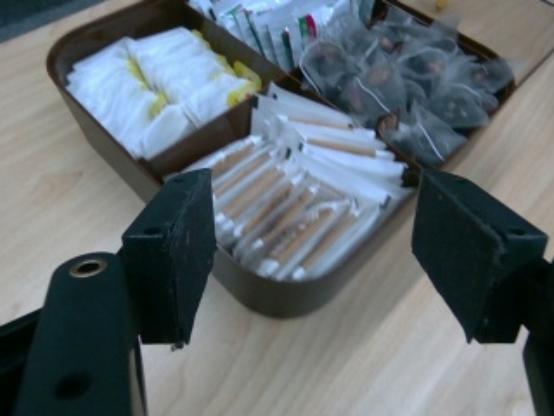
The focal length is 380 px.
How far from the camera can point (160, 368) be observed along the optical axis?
0.695 ft

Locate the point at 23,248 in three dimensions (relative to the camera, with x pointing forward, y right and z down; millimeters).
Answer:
(248, -165, 26)

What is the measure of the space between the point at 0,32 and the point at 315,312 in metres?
1.75

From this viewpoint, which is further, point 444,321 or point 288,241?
point 444,321

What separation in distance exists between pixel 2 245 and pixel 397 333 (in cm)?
25.8

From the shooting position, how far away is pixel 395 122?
236 mm

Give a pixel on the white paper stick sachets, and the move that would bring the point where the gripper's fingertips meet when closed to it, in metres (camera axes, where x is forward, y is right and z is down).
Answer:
(303, 215), offset (0.100, 0.007, 0.009)

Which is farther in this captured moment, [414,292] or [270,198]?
[414,292]

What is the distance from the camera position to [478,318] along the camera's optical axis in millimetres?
76

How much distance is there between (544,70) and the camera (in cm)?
36.5

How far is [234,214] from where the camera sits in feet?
0.67

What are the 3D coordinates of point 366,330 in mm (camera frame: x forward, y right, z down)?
(226, 54, 74)

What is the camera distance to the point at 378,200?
0.22 m

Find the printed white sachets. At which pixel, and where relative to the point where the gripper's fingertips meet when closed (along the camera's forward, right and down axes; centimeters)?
(269, 21), offset (17.6, -1.4, -13.6)

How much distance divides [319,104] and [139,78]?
0.465ft

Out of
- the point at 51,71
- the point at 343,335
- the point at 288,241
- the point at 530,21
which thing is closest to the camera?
the point at 288,241

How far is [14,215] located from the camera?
10.26 inches

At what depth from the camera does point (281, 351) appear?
21.8 centimetres

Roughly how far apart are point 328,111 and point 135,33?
0.568ft
